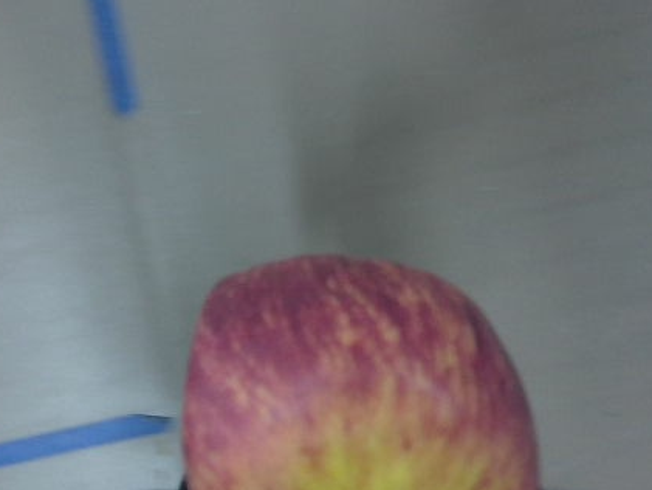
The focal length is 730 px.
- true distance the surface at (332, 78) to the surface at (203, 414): 181 mm
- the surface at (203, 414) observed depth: 115 mm
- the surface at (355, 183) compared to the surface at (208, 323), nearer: The surface at (208, 323)
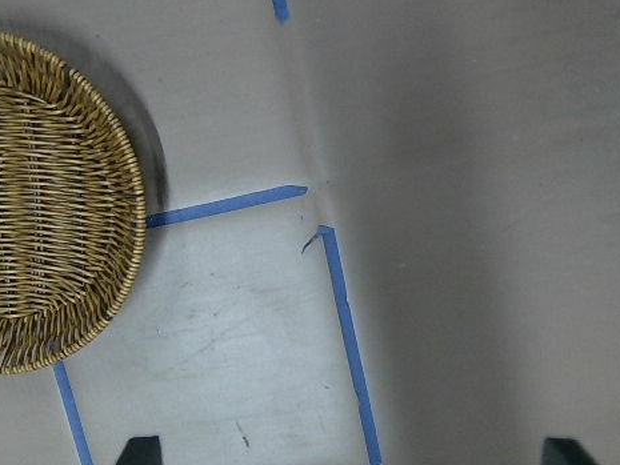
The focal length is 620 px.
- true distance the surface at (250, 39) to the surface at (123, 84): 99 mm
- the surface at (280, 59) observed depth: 451 mm
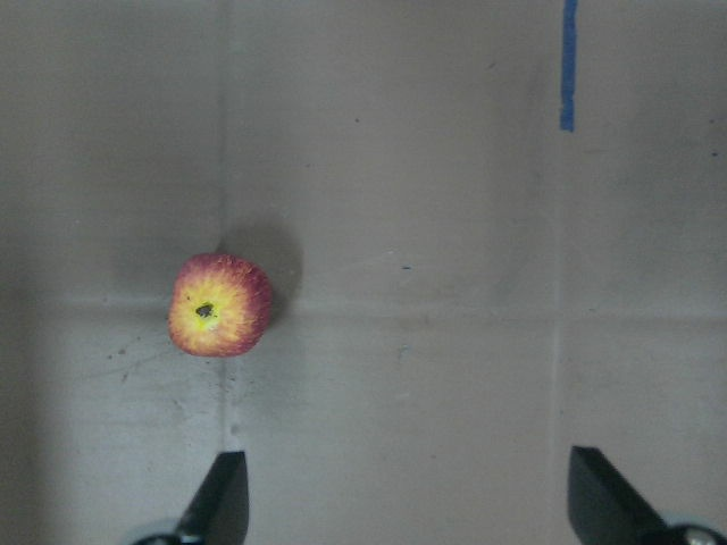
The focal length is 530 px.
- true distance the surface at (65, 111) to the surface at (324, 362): 262 mm
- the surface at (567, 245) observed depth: 384 mm
